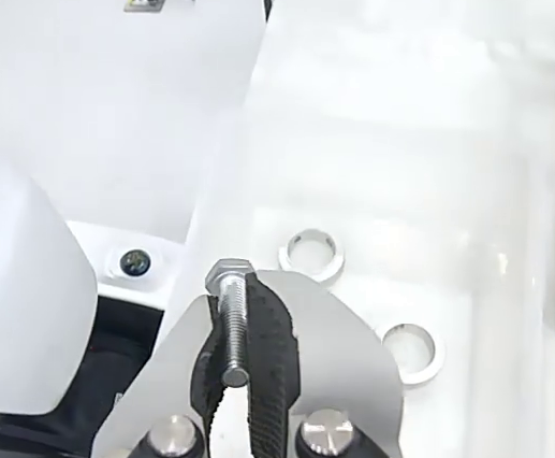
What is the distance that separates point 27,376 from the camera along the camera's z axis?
0.37 metres

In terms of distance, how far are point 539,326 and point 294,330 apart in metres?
0.31

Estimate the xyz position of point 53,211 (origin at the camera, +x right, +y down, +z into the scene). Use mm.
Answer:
(-178, -13, 407)

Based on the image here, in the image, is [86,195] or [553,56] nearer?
[553,56]

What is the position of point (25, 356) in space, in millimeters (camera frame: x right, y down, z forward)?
(-187, 92, 365)

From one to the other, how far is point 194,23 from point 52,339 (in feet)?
4.68

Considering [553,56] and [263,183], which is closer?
[263,183]

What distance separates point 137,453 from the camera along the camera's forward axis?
8.0cm

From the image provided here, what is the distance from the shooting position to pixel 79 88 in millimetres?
1561

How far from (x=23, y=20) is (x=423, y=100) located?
169.1 centimetres

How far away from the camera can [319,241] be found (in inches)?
15.51

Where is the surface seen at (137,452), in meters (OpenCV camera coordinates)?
(-0.024, 0.036, 0.080)

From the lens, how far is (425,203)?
0.41 m

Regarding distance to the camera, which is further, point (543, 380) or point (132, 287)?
point (132, 287)

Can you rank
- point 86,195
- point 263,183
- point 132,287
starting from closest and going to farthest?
1. point 263,183
2. point 132,287
3. point 86,195

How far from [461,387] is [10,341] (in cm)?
30.9

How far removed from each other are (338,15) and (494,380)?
0.37 metres

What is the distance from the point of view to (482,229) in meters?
0.39

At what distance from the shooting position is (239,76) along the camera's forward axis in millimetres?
1497

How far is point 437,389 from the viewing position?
334 mm

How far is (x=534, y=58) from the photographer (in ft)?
1.56

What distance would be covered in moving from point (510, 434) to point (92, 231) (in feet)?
2.41

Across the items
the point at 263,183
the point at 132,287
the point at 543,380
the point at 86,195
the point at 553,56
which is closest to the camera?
the point at 543,380
